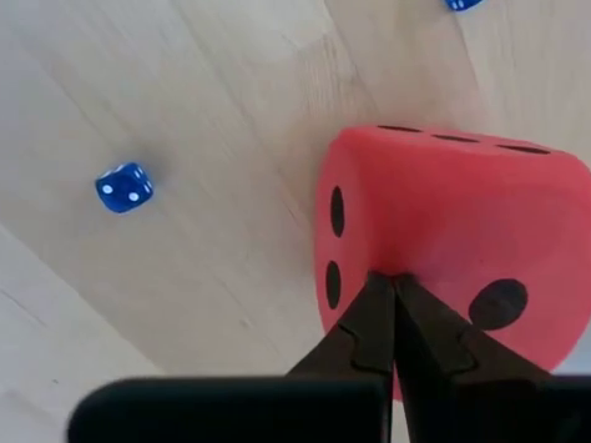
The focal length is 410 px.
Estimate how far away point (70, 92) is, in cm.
12.8
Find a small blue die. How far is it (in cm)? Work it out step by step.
Position in the image: (124, 185)
Endpoints: (115, 169), (134, 208)
Size in the image = √((134 - 115)² + (208 - 169)²) = 43 px
True size ≈ 1.4 cm
Depth = focal length · true size / size in the image = 410 · 1.4 / 43 = 13.3 cm
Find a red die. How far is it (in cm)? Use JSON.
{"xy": [464, 210], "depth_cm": 10.1}
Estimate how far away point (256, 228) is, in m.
0.163
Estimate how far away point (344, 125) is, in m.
0.159
